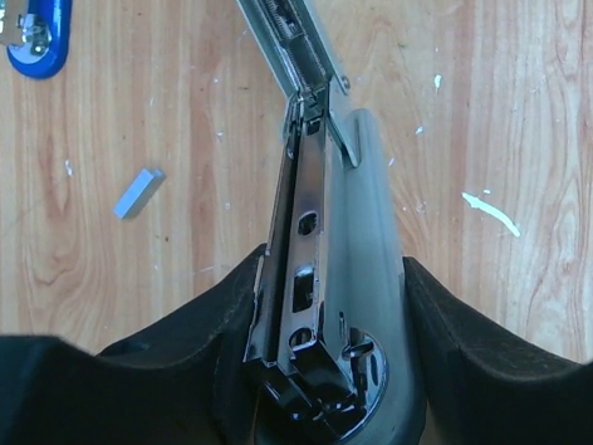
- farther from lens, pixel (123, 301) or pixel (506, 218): pixel (123, 301)
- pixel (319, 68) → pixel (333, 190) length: 72mm
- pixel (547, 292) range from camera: 232mm
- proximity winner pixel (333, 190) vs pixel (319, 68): pixel (333, 190)
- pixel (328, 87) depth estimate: 180mm
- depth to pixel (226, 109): 272mm
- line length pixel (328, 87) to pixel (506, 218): 118mm
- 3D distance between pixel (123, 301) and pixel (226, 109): 127mm
